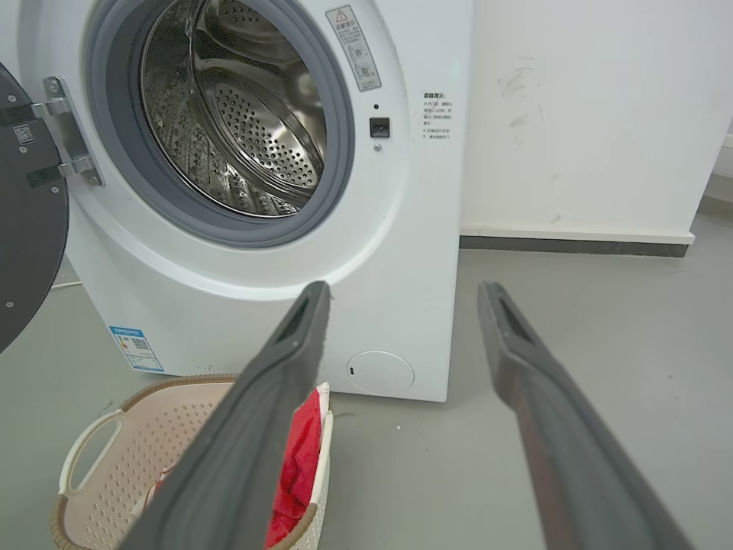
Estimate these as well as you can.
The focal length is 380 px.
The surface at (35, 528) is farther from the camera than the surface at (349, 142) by 4.5 inches.
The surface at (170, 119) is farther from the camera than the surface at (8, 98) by 11.0 inches.
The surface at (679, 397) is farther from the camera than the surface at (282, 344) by 21.9 inches.
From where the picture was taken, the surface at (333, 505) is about 22.1 inches away.
